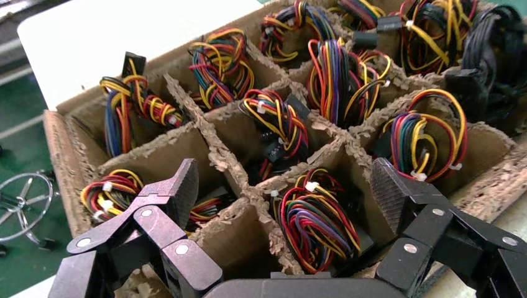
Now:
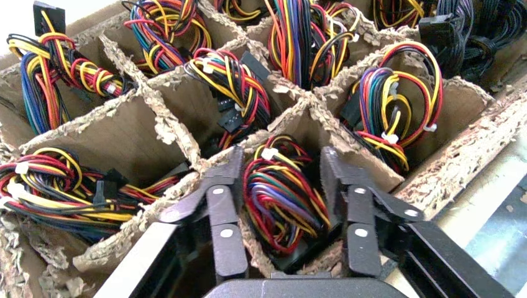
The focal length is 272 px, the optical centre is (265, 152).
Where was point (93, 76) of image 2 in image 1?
[160, 109]
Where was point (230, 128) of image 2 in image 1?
[273, 159]
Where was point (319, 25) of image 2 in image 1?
[353, 70]
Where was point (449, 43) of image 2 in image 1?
[472, 92]
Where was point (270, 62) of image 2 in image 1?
[309, 101]
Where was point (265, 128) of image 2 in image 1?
[305, 161]
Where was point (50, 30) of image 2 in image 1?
[133, 73]
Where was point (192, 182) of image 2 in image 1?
[243, 206]
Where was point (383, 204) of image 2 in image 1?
on the gripper
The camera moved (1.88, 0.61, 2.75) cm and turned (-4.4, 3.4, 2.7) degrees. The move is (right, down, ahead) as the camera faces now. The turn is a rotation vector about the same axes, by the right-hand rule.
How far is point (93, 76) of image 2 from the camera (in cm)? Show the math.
In image 1: (160, 109)
Lens distortion: small
Corrected for the turn = (160, 109) rotated by (4.4, -3.4, -2.7) degrees = (137, 92)
Shift in x = 137 − 93 = 44 px
Pixels from centre = 137 − 265 = -128 px
Depth = (focal length × move right − pixels from centre × move ahead) / shift = (272 × 1.88 − (-128) × 2.75) / 44 = (511.36 − (-352)) / 44 = 863.36 / 44 = 19.6 cm
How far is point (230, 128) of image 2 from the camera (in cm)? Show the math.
In image 1: (273, 159)
Lens distortion: small
Corrected for the turn = (273, 159) rotated by (4.4, -3.4, -2.7) degrees = (257, 138)
Shift in x = 257 − 230 = 27 px
Pixels from centre = 257 − 265 = -8 px
Depth = (focal length × move right − pixels from centre × move ahead) / shift = (272 × 1.88 − (-8) × 2.75) / 27 = (511.36 − (-22)) / 27 = 533.36 / 27 = 19.8 cm
